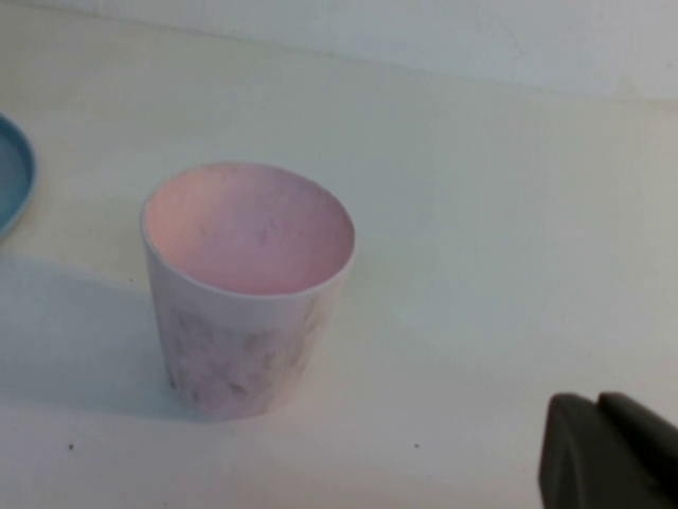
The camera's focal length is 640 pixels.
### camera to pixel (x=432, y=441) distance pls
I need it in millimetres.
280 millimetres, roughly.

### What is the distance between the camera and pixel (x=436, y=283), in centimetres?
Its depth is about 35.0 centimetres.

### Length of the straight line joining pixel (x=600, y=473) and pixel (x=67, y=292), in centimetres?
Roughly 26.3 centimetres.

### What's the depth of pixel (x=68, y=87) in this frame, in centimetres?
Maybe 40.9 centimetres.

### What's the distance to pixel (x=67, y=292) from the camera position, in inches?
It's about 11.6 inches away.

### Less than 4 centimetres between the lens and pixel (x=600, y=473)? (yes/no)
No

